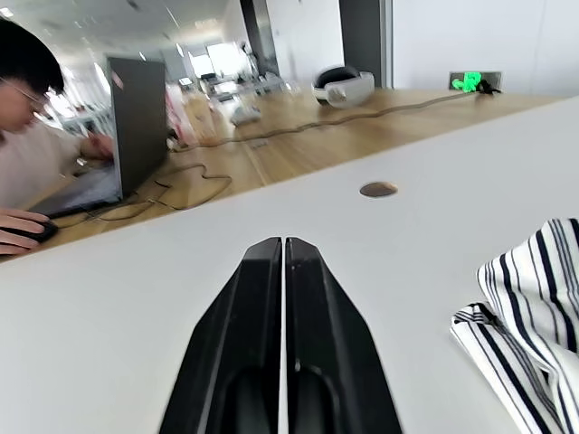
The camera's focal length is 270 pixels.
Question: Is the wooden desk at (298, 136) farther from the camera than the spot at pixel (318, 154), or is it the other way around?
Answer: the wooden desk at (298, 136)

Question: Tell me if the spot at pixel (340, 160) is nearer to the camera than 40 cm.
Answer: no

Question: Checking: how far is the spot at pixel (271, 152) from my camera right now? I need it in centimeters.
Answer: approx. 63.6 cm

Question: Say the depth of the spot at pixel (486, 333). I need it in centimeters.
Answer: approx. 17.3 cm

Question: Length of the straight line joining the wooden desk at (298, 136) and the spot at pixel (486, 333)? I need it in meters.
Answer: approx. 0.632 m

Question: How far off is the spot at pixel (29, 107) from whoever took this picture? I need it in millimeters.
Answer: approx. 658 mm

